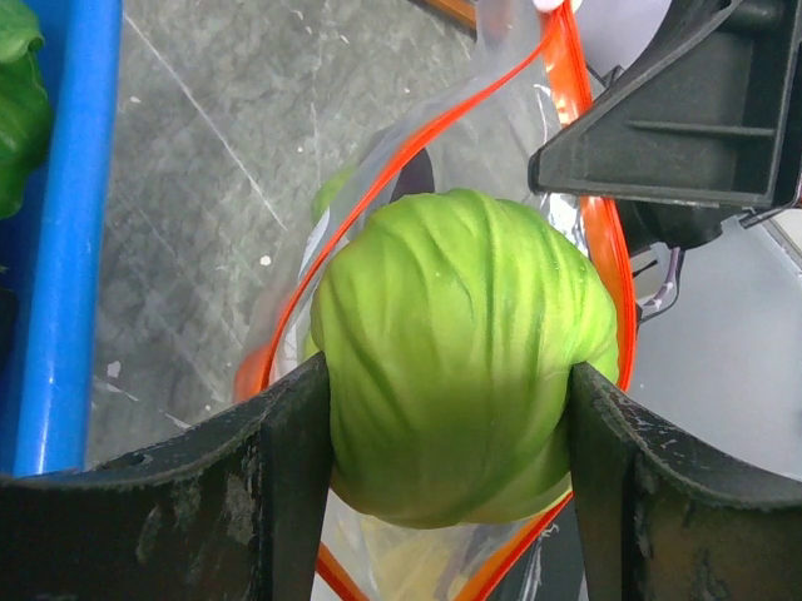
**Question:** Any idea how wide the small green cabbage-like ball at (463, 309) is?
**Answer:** roughly 7.4 cm

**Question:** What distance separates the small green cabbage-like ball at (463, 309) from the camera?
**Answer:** It's 12.4 cm away.

